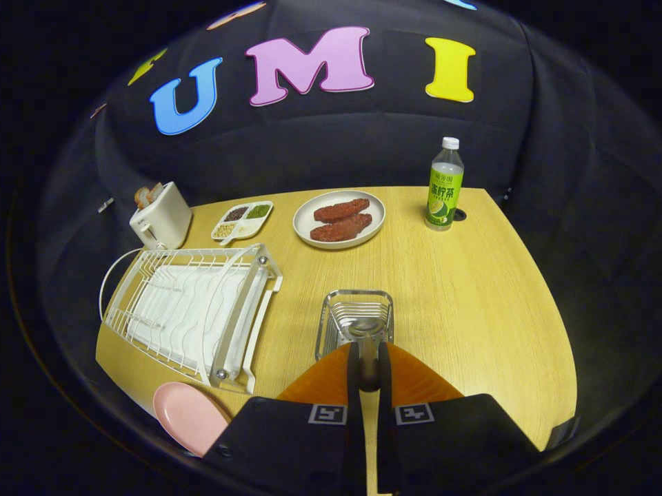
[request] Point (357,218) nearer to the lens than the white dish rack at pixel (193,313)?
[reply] No
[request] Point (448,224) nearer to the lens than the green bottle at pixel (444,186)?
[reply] No
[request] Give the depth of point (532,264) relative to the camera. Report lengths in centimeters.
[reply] 30.3 cm
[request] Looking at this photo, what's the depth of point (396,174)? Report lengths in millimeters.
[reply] 640 mm
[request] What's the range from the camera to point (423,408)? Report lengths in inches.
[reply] 2.2 in
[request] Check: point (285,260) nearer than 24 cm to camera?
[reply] No
